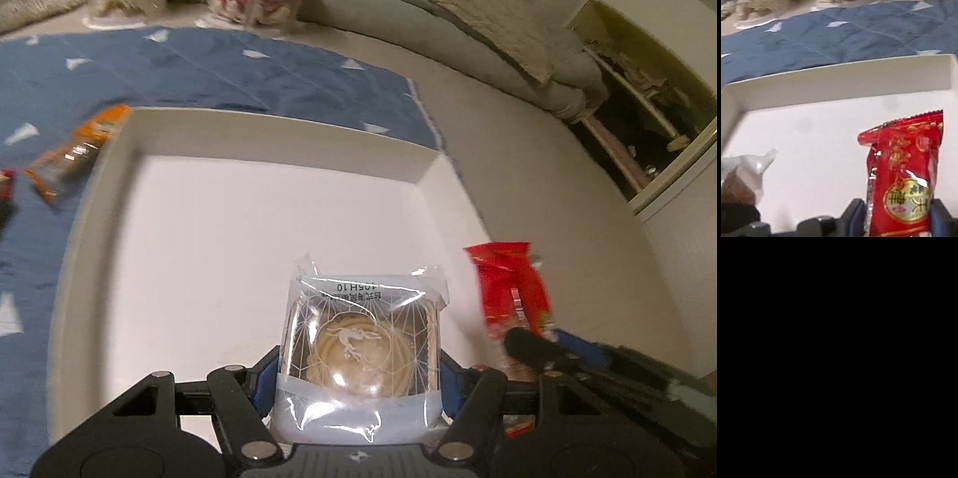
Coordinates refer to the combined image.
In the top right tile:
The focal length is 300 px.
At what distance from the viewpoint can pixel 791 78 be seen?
0.401 m

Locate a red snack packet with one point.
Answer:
(904, 177)

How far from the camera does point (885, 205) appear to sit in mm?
130

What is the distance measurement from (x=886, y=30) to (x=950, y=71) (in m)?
0.211

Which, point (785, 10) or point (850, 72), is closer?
point (850, 72)

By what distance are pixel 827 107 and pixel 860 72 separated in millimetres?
64

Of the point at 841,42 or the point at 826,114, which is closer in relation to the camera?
the point at 826,114

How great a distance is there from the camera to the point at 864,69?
1.226 ft

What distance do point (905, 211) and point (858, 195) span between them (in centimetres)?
15.7

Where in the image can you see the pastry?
[737, 177]

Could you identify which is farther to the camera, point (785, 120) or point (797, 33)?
point (797, 33)

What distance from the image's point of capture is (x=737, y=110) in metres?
0.442

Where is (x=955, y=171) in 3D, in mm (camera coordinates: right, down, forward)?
(109, 50, 269)

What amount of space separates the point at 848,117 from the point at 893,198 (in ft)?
0.804

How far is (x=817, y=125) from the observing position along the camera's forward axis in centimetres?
37.5

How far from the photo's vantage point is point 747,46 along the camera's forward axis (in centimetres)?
63.7

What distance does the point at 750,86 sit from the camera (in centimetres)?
42.1

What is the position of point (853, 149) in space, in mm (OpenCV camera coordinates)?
(15, 34, 329)

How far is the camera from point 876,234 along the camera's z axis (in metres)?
0.124
